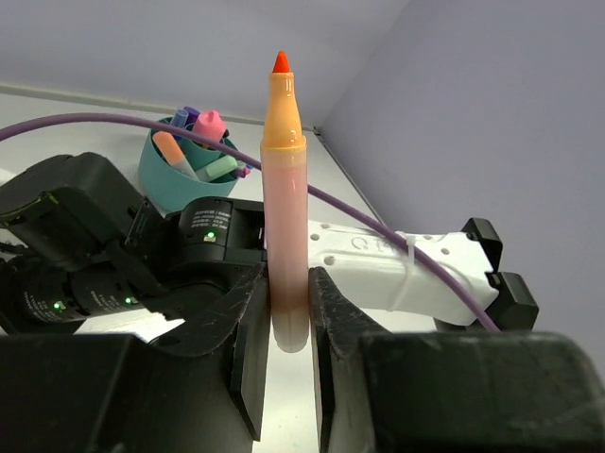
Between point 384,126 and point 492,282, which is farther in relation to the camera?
point 384,126

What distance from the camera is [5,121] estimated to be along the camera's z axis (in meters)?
0.52

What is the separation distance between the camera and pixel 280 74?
104 millimetres

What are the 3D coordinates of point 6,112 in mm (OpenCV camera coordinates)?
(-433, -173, 530)

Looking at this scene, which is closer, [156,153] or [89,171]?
[89,171]

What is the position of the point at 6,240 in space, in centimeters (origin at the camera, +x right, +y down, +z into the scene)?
(-17.2, 0.5, 21.0)

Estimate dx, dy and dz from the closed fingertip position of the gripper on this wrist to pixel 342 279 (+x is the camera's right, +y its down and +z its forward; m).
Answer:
(0.032, 0.018, 0.112)

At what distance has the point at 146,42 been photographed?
2.087 feet

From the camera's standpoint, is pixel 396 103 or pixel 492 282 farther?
pixel 396 103

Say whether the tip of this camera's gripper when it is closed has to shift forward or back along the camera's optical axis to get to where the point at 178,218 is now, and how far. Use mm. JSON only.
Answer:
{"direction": "forward", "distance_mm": 119}

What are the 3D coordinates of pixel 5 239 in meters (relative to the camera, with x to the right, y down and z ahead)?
(-0.172, 0.004, 0.209)

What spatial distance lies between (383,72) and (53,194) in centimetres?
88.5

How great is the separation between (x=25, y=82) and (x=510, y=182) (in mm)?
894

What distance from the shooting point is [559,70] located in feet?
2.19

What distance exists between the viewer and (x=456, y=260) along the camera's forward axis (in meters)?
0.28

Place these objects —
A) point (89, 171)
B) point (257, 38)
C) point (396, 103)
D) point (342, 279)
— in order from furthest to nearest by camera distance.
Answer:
1. point (396, 103)
2. point (257, 38)
3. point (342, 279)
4. point (89, 171)

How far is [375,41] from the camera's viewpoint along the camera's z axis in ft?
2.99

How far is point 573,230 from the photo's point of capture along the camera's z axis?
0.68 meters

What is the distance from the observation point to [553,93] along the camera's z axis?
67.8 cm

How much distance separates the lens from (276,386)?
10.7 cm

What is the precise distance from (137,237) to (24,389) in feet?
0.70

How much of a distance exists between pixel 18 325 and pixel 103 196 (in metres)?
0.13

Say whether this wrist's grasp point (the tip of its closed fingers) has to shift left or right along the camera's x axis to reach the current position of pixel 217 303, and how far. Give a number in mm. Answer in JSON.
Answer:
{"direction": "left", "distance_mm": 18}

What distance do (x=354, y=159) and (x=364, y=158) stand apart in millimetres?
34

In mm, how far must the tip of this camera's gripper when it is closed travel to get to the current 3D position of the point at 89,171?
141

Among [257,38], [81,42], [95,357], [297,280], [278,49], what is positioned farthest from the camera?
[278,49]

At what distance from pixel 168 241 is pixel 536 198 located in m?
0.72
